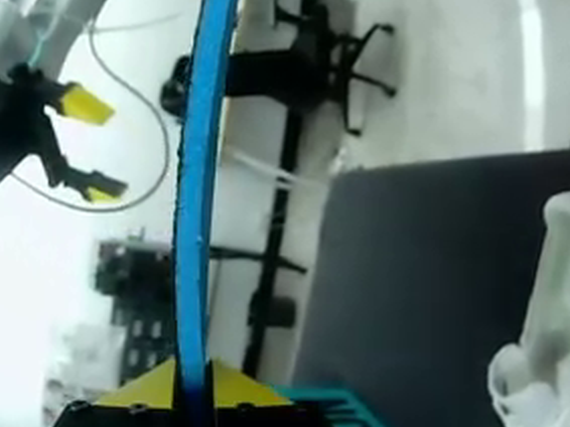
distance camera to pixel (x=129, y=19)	2.88 metres
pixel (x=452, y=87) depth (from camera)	1.67 metres
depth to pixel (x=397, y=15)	2.09 metres
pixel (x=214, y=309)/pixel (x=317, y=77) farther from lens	pixel (x=214, y=309)
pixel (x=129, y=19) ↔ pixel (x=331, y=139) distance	1.79 metres
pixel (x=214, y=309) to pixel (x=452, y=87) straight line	2.38 metres
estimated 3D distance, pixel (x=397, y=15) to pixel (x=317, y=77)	0.59 metres
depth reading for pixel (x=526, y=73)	1.26 metres
